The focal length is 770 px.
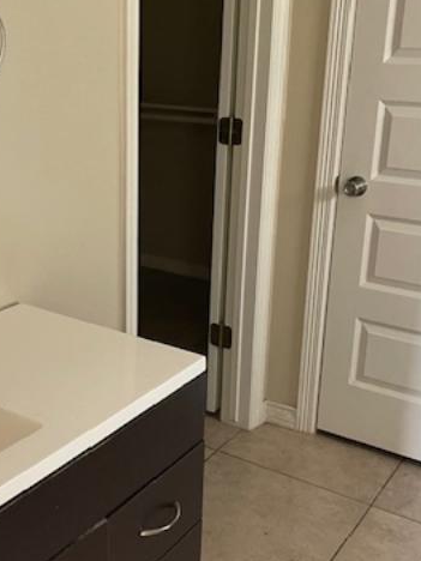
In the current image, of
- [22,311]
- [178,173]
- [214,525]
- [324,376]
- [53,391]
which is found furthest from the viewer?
[178,173]

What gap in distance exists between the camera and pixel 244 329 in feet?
9.16

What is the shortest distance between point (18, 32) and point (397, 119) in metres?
1.33

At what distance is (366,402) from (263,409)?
407mm

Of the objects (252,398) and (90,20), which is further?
(252,398)

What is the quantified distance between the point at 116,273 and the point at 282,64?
1006 millimetres

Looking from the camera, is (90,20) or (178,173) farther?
(178,173)

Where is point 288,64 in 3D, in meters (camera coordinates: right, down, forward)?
(0.26, -0.72, 2.57)

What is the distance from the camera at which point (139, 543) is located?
140cm

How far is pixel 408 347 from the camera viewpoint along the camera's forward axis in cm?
263

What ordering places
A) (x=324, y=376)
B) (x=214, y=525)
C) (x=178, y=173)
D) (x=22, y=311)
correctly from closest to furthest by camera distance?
(x=22, y=311) → (x=214, y=525) → (x=324, y=376) → (x=178, y=173)

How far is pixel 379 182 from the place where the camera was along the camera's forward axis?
8.30ft

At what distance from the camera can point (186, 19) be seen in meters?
3.94

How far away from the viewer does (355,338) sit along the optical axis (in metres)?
2.72

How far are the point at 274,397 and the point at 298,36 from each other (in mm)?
1314

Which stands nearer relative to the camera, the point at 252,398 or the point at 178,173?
the point at 252,398

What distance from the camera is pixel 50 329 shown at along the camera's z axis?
1584 mm

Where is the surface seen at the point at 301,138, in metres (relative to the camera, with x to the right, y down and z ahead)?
(0.31, -0.48, 2.63)

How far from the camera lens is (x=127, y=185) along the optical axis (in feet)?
6.38

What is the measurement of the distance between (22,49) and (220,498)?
5.13 ft

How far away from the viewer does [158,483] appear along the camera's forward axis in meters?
1.42

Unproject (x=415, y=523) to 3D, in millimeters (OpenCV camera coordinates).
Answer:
(628, 747, 2423)

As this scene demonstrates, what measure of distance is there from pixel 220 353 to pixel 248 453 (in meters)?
0.39
